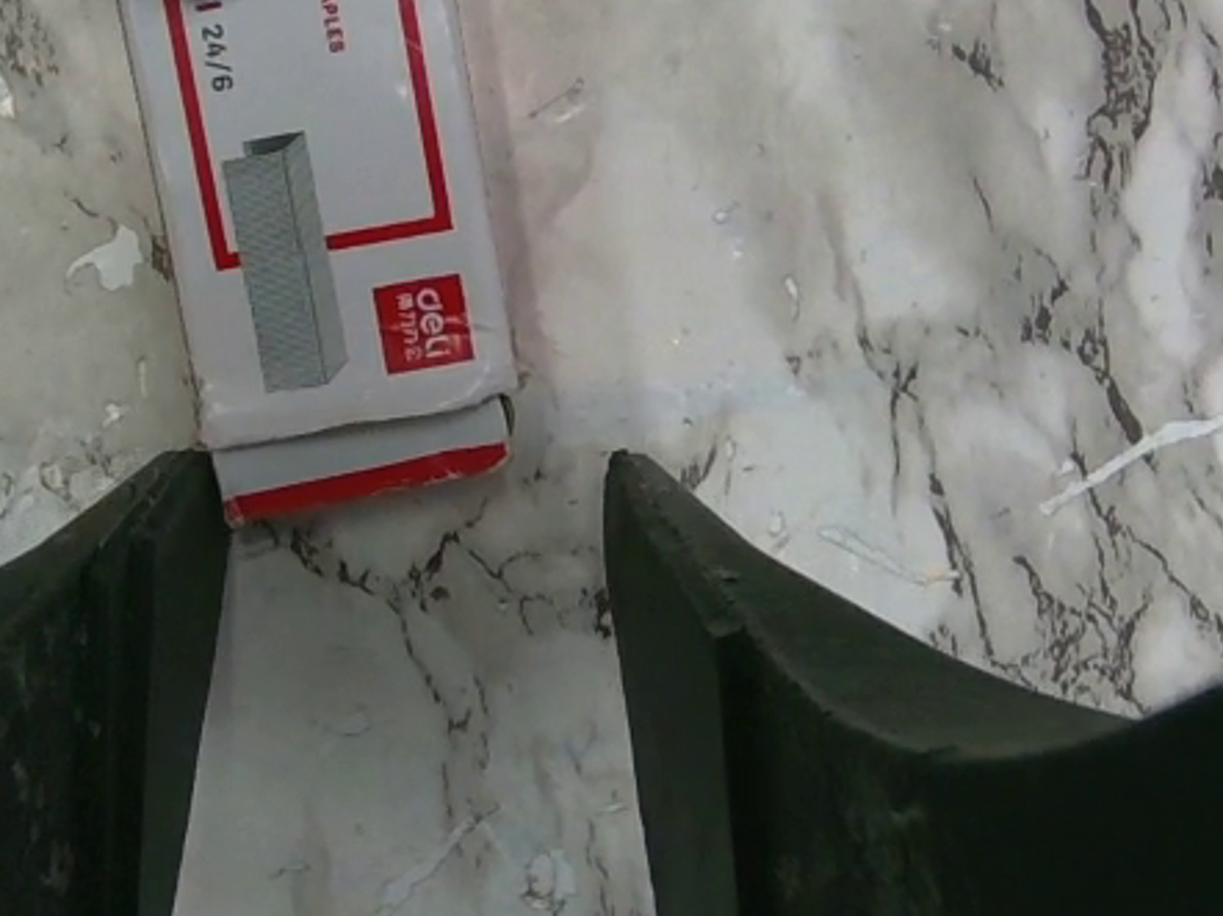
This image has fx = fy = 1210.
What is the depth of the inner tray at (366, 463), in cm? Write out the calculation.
Physical span: about 3.5 cm
Opposite edges: (222, 490), (510, 434)
Apparent span = sqrt((510 - 222)^2 + (490 - 434)^2) = 293 px
Distance = focal length * physical span / apparent span = 1210 * 3.5 / 293 = 14.5 cm
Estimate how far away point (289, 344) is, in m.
0.139
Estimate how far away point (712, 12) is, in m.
0.148
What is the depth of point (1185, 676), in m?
0.164
